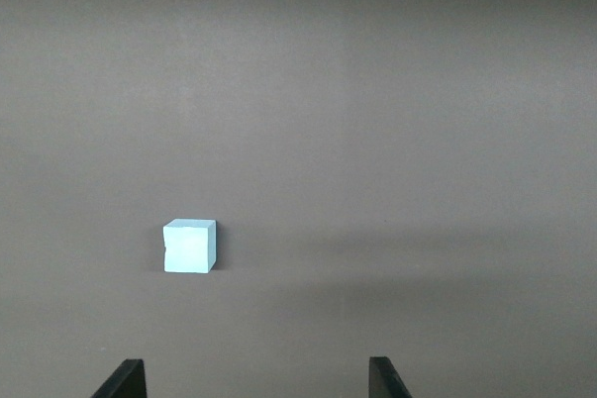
You're looking through the wrist camera. How would you move to aim straight at the blue block near (188,246)? Answer in a sentence.
To center the blue block near (188,246) on the tool axis, the gripper moves 113 mm to the left and 22 mm up.
